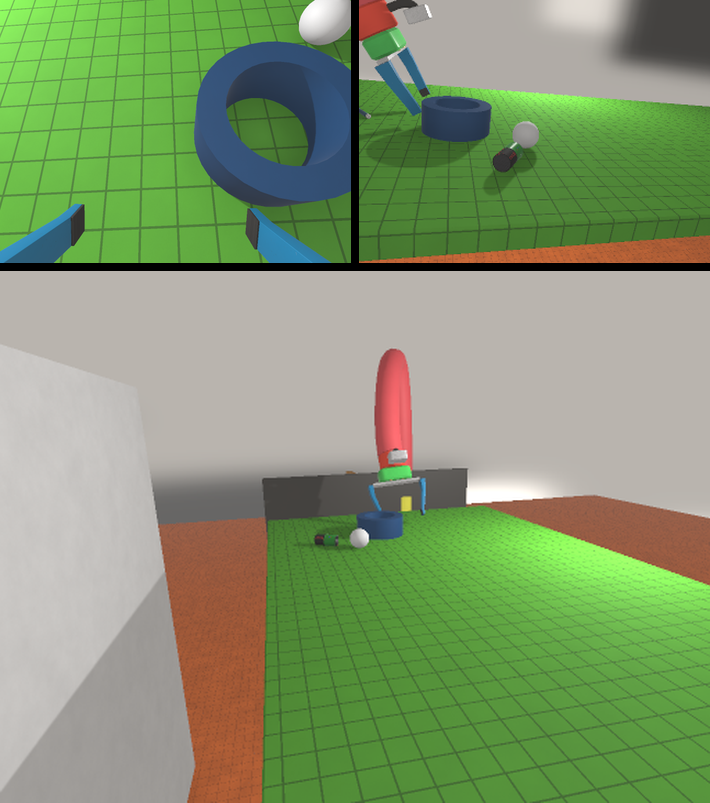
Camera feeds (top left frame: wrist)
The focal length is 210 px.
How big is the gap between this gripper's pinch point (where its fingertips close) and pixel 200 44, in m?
0.176

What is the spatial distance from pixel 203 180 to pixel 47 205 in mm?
124

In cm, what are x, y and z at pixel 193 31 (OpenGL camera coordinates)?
(2.0, 10.9, -23.0)

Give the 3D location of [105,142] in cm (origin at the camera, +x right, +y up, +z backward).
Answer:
(-6.1, -0.9, -18.3)

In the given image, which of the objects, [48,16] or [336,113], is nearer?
[336,113]

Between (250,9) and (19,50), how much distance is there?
0.262 m

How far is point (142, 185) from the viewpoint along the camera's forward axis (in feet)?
0.548

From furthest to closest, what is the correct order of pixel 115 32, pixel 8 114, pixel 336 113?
pixel 115 32 → pixel 8 114 → pixel 336 113

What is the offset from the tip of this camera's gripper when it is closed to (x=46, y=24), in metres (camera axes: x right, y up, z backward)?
(-0.146, 0.182, -0.112)

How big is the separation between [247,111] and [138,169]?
10.8 centimetres

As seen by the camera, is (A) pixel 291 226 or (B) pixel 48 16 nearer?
(A) pixel 291 226

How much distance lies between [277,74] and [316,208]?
4.11 inches

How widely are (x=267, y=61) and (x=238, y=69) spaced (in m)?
0.022

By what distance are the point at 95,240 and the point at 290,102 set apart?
0.627 ft

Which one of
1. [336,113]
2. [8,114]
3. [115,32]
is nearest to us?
[336,113]

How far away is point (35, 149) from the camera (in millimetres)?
183

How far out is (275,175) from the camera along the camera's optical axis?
11.8 cm

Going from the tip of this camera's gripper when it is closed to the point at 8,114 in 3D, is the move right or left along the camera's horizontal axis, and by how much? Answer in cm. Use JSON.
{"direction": "left", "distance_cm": 15.2}

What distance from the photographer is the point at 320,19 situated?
0.604 ft

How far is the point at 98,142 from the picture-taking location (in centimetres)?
18.3

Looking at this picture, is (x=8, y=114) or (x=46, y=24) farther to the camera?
(x=46, y=24)

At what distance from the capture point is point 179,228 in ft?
0.504

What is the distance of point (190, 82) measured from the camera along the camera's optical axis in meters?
0.204

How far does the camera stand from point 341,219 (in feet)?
0.495

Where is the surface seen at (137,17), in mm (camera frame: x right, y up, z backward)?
(-45, 133, -243)

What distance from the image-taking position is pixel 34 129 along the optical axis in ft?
0.627
